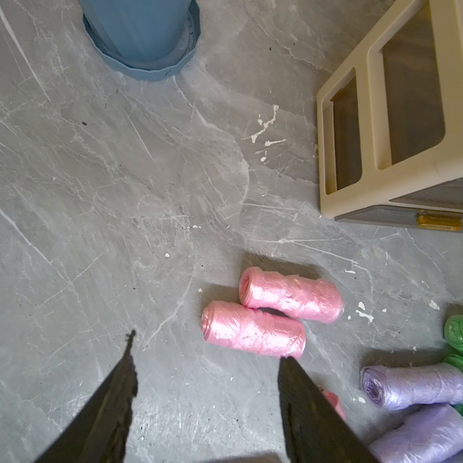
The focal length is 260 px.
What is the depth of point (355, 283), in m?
0.306
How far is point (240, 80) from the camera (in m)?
0.326
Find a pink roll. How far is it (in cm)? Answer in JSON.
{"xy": [241, 328], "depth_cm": 24.5}
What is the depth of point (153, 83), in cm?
30.5
